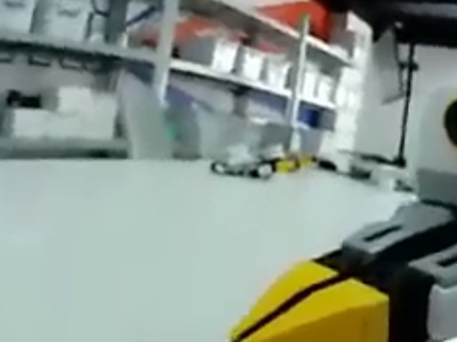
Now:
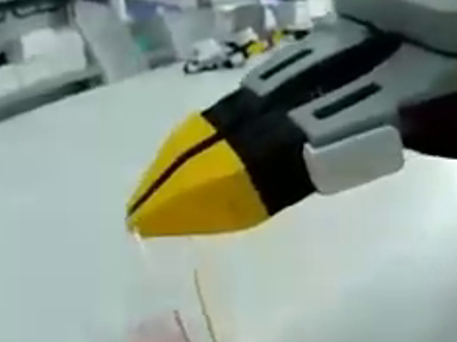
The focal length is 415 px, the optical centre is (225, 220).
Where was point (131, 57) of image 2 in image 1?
[159, 141]
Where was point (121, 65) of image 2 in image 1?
[148, 146]
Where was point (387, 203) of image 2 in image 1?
hidden
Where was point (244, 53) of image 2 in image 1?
[272, 167]
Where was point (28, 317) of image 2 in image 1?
out of view
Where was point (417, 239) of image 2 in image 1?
out of view
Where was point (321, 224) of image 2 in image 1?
hidden
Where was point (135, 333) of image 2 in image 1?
out of view
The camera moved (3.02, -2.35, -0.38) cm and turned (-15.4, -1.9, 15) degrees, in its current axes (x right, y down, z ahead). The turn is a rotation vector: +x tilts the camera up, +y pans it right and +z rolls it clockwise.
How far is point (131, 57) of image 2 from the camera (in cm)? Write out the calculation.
Match in image 1: (159, 141)
Lens distortion: too large to triangulate
Estimated depth ~ 185.4 cm
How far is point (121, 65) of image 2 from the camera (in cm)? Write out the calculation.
Match in image 1: (148, 146)
Lens distortion: too large to triangulate
Estimated depth ~ 170.9 cm
